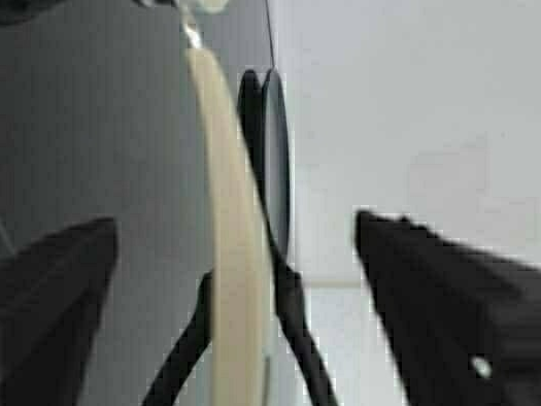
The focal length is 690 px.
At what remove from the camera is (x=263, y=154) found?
57.5 cm

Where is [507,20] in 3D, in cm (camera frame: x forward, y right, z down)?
(74.0, 25.4, -19.6)

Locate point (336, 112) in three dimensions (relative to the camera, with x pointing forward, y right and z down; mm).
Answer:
(835, 80, -110)

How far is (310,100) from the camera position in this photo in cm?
82.6

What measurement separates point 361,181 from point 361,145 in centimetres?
5.9

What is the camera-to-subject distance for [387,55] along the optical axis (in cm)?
77.8

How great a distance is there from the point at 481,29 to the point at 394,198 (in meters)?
0.256

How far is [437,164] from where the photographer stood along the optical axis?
87.5cm

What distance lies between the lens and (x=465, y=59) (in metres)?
0.775

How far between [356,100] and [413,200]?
0.175 m

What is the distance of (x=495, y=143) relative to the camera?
846mm

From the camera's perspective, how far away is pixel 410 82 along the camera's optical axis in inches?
31.51

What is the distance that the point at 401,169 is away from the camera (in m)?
0.884

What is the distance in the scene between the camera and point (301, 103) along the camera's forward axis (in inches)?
32.66

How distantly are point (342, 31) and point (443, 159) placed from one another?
0.220 m

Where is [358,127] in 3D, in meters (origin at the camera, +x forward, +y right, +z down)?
(0.846, 0.108, -0.093)

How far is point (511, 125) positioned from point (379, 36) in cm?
20.2

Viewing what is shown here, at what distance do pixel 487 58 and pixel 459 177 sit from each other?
0.172m
